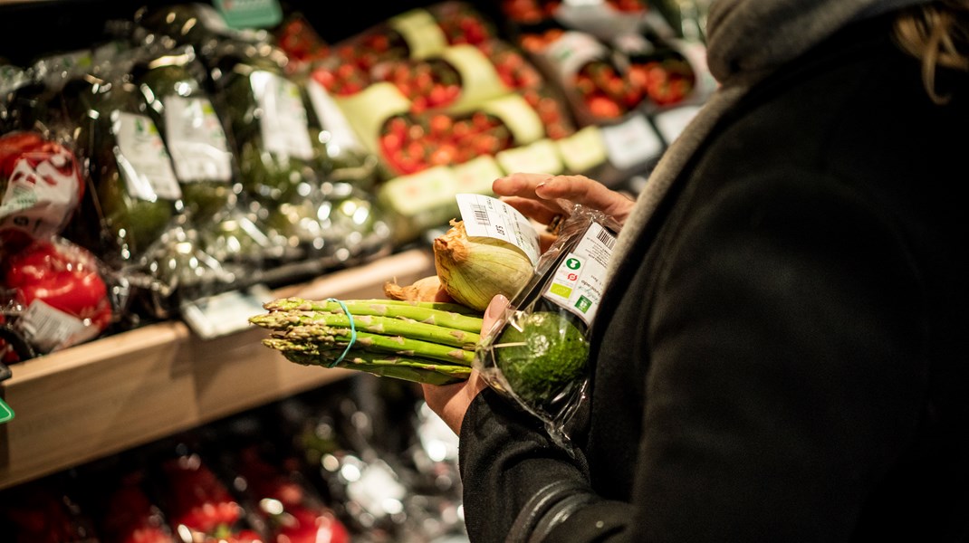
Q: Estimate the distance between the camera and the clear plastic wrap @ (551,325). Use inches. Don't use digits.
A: thirty-five inches
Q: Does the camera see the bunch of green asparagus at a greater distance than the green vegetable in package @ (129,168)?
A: no
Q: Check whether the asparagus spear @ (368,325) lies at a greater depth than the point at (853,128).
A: yes
